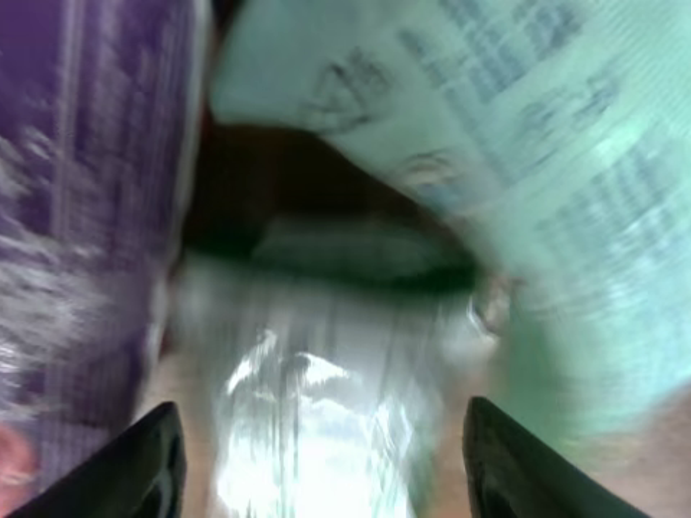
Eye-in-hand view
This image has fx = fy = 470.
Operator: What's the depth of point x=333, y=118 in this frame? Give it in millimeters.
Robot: 64 mm
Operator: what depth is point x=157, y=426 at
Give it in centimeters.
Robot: 8 cm
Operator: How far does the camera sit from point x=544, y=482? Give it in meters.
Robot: 0.07 m
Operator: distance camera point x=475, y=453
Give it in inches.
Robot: 4 in
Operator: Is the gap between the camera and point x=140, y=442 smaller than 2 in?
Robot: no
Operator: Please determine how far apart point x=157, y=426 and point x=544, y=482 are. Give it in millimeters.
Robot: 63 mm
